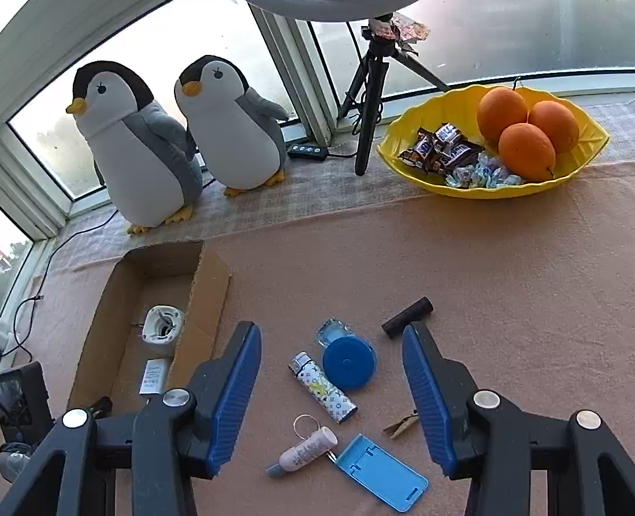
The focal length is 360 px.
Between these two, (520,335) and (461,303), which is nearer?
(520,335)

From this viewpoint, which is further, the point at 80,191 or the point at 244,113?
the point at 80,191

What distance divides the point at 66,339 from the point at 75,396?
8.14 inches

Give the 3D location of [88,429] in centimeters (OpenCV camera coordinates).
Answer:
(-5.5, 4.1, 6.5)

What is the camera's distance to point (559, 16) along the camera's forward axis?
0.375 m

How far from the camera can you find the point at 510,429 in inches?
2.55

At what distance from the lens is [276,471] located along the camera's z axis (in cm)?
28.3

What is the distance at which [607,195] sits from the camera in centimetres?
32.9

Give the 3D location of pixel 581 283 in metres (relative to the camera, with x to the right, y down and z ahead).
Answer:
(0.268, 0.030, 0.291)

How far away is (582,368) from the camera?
9.77 inches

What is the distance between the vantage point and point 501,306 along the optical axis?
31.5 cm

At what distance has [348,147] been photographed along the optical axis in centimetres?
53.2

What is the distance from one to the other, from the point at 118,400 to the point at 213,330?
17.5 cm

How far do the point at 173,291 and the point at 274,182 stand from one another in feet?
0.734

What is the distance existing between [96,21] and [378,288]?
54.4 centimetres

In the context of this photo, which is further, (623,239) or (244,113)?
(244,113)

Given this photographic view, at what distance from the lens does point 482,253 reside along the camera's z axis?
1.166 feet

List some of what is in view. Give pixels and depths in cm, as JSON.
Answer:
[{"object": "yellow fruit bowl", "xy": [404, 129], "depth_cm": 45.6}]
